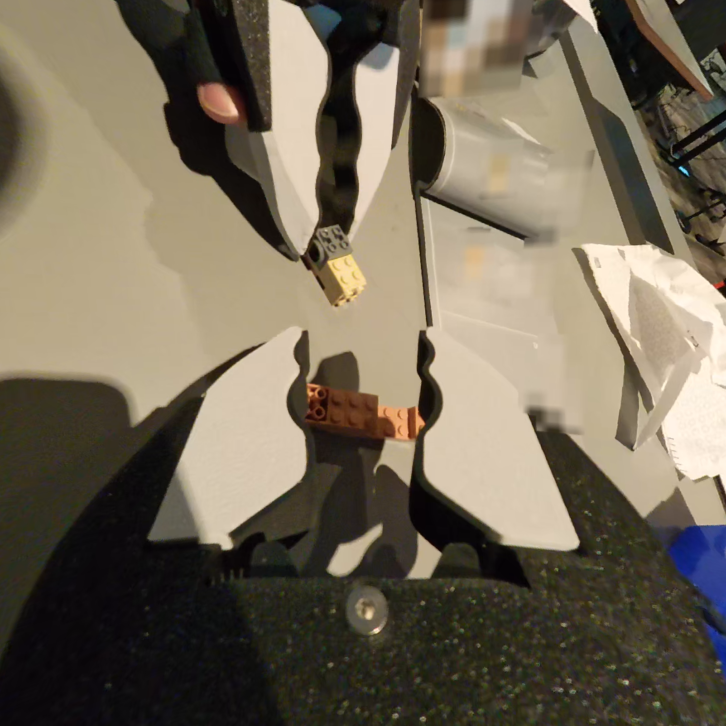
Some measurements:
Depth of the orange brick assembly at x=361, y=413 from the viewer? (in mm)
161 millimetres
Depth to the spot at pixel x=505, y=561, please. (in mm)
63 millimetres
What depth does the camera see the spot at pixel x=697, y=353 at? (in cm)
30.4 centimetres
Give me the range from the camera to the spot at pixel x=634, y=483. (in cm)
27.8 centimetres
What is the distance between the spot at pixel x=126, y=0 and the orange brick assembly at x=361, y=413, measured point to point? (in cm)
24.8 centimetres
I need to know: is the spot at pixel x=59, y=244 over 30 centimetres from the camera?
no
